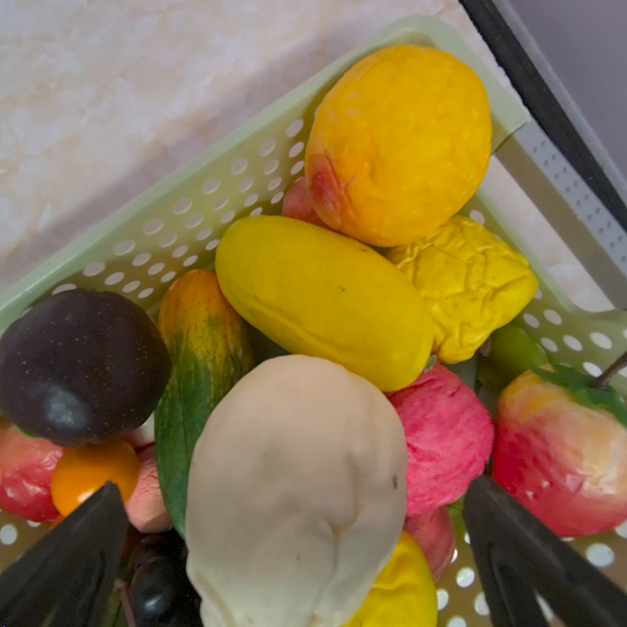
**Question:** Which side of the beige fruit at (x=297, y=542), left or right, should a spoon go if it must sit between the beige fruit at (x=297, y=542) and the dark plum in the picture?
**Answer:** left

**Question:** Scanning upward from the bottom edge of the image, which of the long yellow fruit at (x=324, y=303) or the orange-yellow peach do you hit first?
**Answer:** the long yellow fruit

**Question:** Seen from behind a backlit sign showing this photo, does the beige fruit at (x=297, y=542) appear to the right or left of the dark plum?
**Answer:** left

